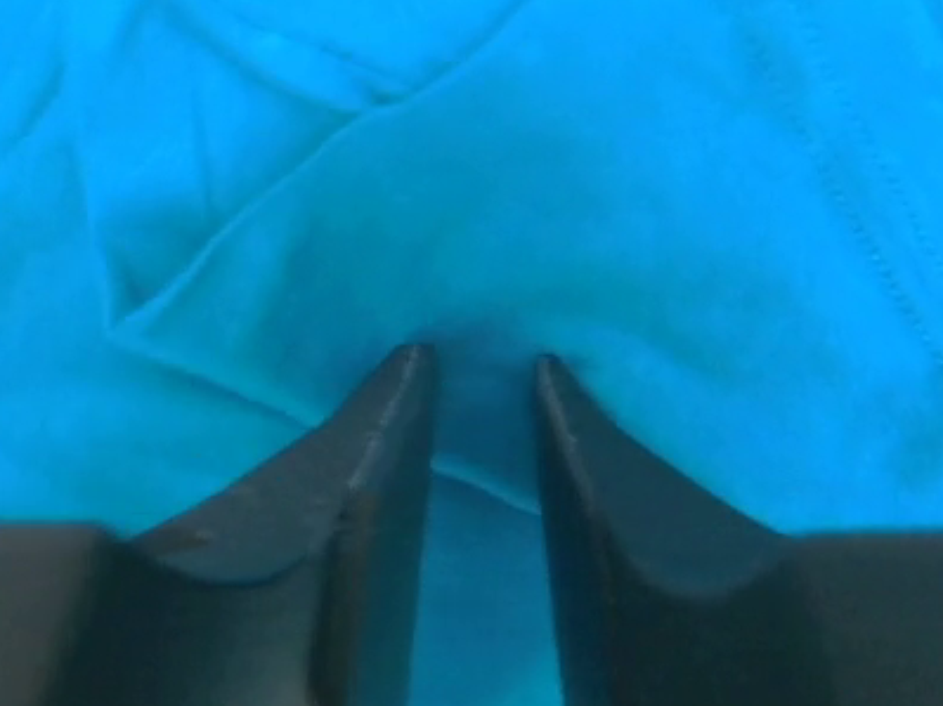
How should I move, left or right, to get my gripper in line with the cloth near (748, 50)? right
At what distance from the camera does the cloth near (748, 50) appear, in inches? 5.7 inches
